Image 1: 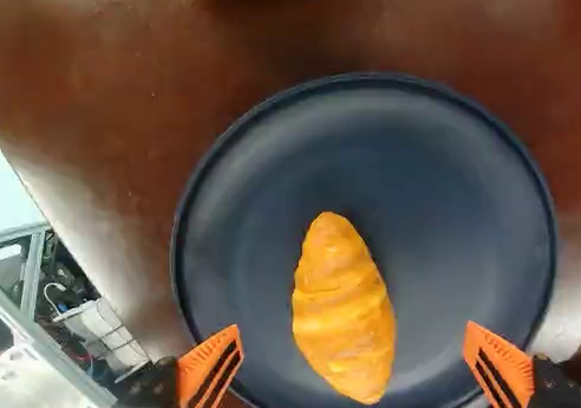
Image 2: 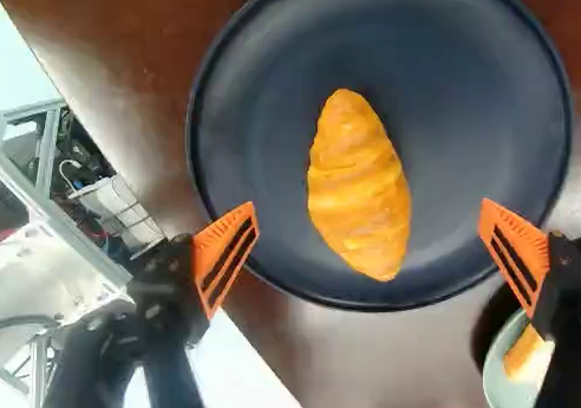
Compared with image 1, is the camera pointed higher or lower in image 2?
lower
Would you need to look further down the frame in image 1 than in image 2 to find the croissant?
yes
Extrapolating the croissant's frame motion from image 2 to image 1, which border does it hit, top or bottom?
bottom
